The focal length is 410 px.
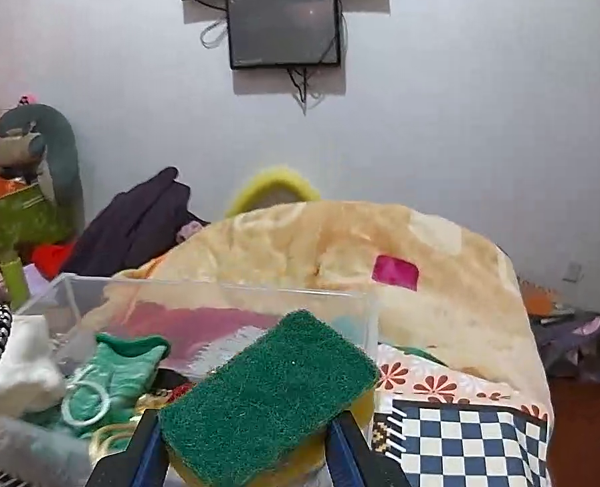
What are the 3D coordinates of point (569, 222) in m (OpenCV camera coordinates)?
(1.124, -0.142, 1.462)

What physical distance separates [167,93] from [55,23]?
0.69 m

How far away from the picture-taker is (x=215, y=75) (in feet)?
4.88

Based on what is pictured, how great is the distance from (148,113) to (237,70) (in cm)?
40.9

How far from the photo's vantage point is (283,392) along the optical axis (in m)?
0.11

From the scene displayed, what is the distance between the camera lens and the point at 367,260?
750 mm

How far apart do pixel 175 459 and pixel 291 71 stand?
1.51 meters

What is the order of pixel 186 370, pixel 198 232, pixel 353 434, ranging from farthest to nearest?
pixel 198 232 > pixel 186 370 > pixel 353 434

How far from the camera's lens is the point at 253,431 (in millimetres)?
99

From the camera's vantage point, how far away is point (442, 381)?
342 mm

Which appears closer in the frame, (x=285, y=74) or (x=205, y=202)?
(x=285, y=74)

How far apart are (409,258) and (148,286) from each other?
1.842ft

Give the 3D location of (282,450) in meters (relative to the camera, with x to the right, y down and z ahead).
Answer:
(-0.004, 0.052, 0.096)

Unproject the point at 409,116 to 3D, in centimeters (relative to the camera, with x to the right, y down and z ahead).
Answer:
(40.7, -47.6, 144.3)

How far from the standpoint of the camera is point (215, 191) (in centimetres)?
165.5

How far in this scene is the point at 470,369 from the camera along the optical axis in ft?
1.59

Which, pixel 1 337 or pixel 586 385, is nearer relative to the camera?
pixel 1 337

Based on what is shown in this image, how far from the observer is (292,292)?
0.914 ft

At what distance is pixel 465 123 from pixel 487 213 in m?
0.36

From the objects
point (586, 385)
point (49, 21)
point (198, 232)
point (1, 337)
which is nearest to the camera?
point (1, 337)

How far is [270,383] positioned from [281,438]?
18mm

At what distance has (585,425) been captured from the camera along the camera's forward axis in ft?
3.39

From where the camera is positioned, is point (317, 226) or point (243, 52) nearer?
point (317, 226)
